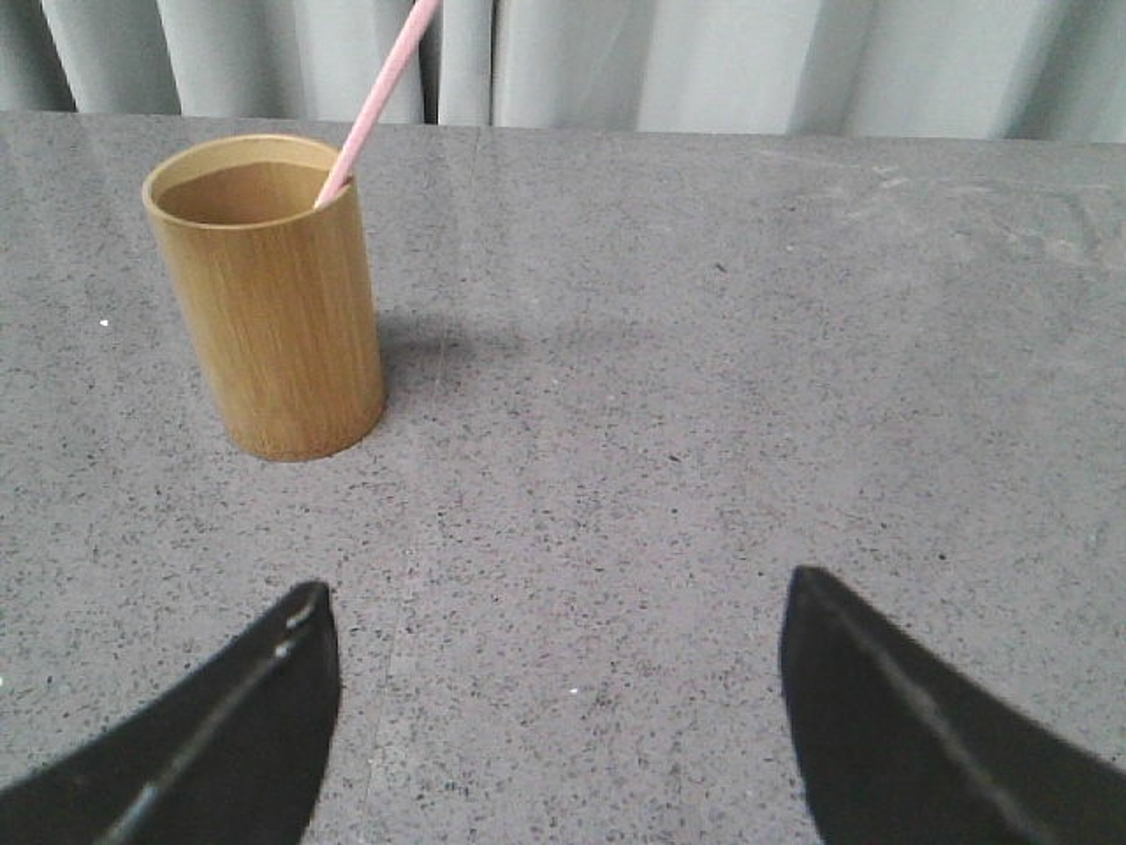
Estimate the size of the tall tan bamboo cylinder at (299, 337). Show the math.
Actual size ≈ 14.7 cm
Endpoints: (229, 138), (339, 450)
Size in the image = √((339 − 229)² + (450 − 138)²) = 331 px
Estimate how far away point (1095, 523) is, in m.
0.40
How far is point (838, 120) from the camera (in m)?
0.72
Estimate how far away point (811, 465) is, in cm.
42.2
